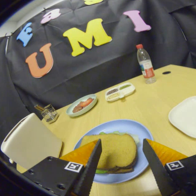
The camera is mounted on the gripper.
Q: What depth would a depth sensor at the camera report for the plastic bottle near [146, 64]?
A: Its depth is about 43 cm.
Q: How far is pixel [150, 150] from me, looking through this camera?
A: It's 10 cm away.
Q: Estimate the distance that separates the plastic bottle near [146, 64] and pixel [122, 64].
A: I'd say 35 cm.
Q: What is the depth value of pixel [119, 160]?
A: The depth is 14 cm.
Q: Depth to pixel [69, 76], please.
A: Close to 81 cm.
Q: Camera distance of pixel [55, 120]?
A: Depth: 60 cm.
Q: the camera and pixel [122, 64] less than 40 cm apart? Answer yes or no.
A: No.
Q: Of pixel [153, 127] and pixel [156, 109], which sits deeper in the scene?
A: Pixel [156, 109] is further away.
